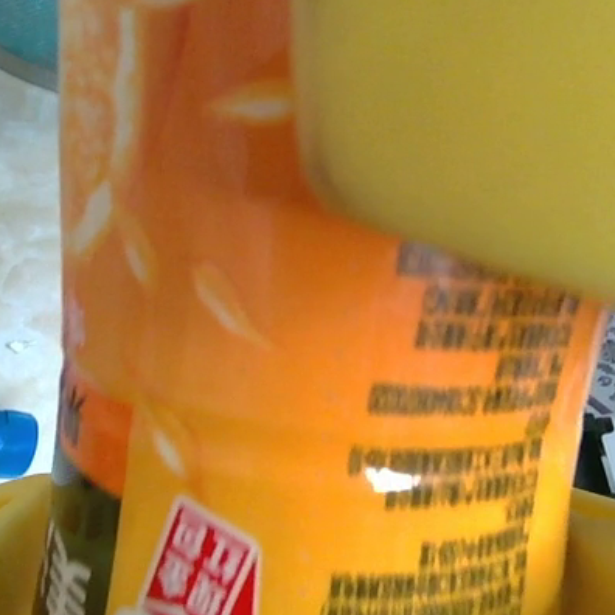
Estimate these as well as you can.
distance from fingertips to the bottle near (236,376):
4.8 cm
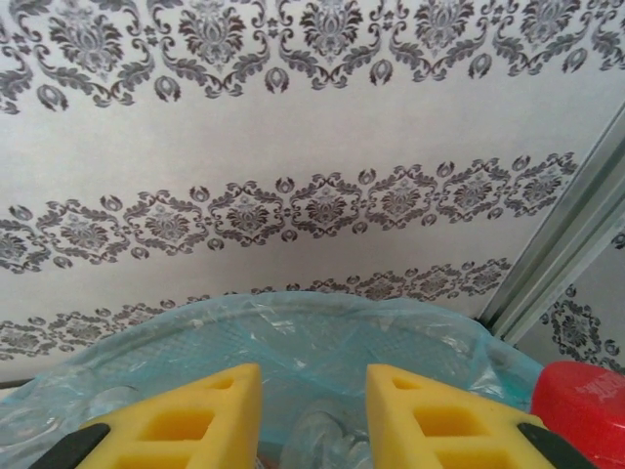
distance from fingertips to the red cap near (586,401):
7.4 cm
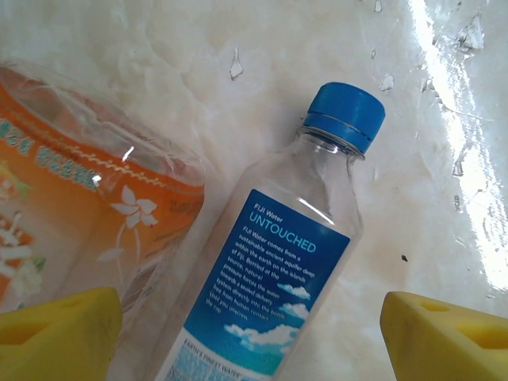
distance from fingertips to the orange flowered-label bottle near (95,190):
6.2 cm
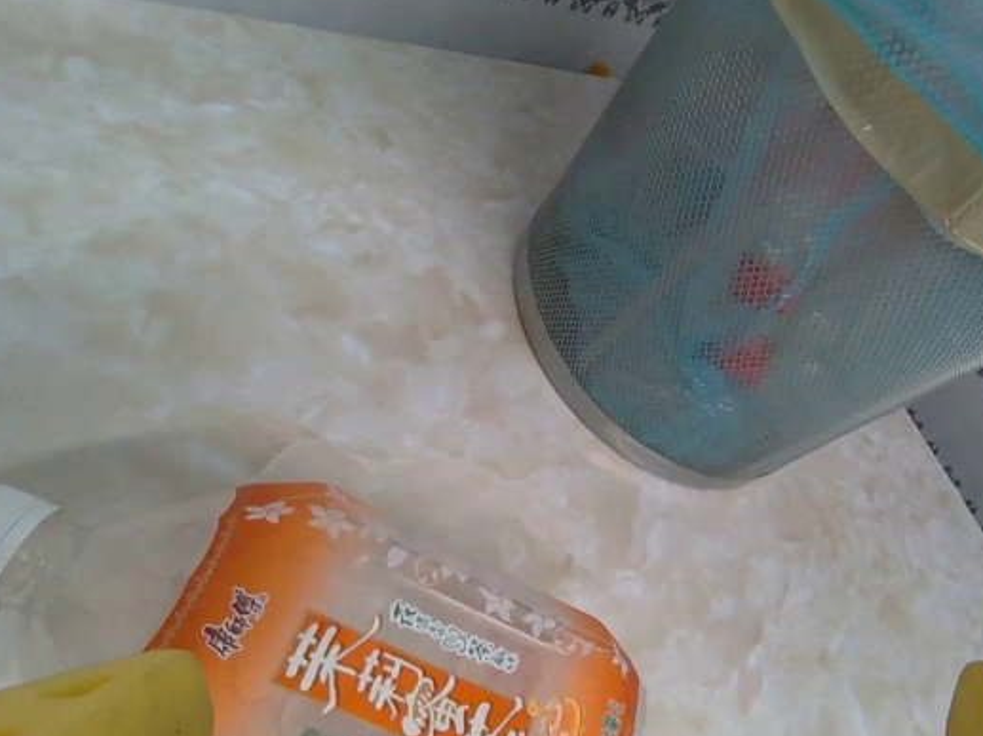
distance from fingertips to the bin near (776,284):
24.9 cm
